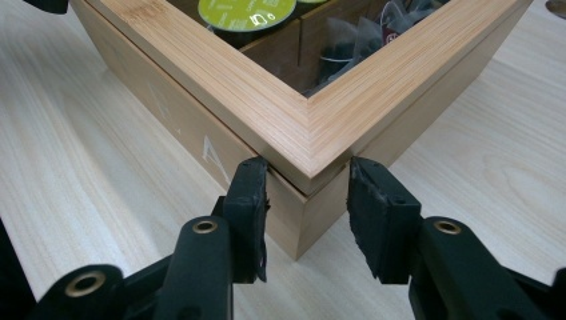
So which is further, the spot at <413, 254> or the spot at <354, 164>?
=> Probably the spot at <354, 164>.
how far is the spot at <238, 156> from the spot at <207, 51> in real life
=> roughly 4.1 centimetres
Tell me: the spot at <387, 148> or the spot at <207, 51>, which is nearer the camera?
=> The spot at <207, 51> sits closer.
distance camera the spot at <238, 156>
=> 11.2 centimetres.
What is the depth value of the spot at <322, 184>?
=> 9.0 centimetres from the camera.
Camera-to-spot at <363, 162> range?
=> Maybe 9.0 centimetres.
